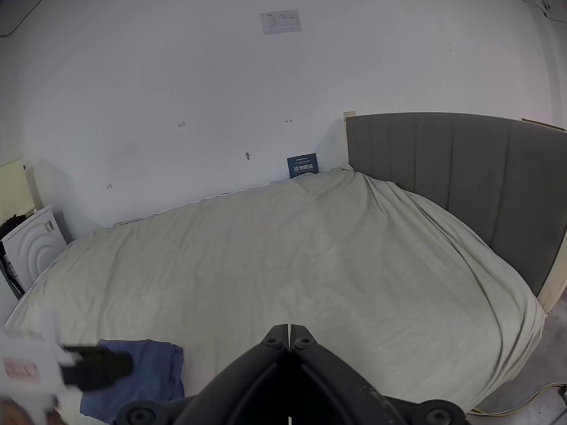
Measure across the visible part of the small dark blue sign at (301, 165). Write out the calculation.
Real span ≈ 17.4 cm
Endpoints: (288, 168), (317, 163)
Span in pixels = √((317 - 288)² + (168 - 163)²) = 29 px
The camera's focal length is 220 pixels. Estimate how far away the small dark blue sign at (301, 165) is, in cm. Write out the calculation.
Distance from the camera = focal length × real span / span in pixels = 220 × 17.4 / 29 = 132.0 cm
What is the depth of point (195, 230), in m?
0.749
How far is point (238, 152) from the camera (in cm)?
114.5
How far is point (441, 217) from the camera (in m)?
0.478
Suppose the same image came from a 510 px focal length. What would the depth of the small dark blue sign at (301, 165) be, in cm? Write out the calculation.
Distance from the camera = focal length × real span / span in pixels = 510 × 17.4 / 29 = 306.0 cm
